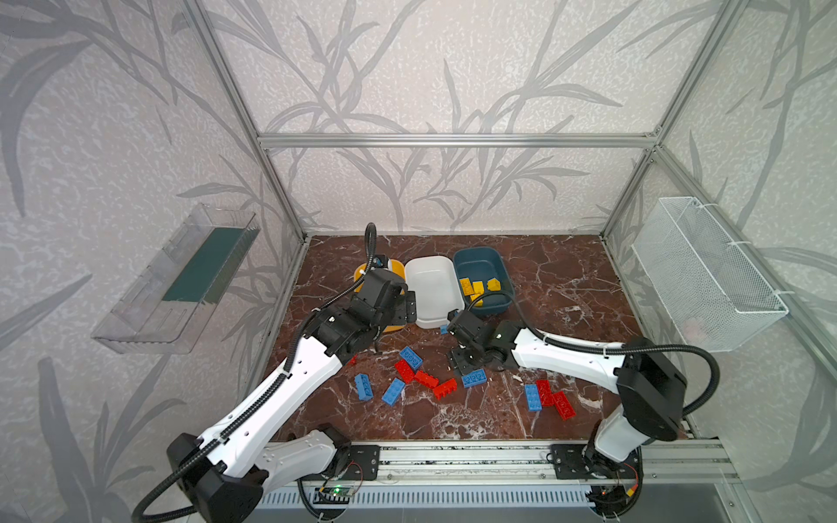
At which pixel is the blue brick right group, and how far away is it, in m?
(532, 395), 0.839 m
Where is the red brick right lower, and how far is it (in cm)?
(565, 409), 81.3 cm
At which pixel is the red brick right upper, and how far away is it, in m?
(546, 392), 0.840 m
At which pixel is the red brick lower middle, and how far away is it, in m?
(444, 389), 0.836 m
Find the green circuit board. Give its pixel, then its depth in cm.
(339, 494), 71.1 cm
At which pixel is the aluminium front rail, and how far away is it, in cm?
(664, 460), 76.2 cm
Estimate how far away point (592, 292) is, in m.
1.066
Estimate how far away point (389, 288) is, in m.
0.539
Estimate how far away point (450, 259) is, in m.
1.063
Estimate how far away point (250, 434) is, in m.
0.398
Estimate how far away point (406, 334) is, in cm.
96.7
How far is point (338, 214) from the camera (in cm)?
120.4
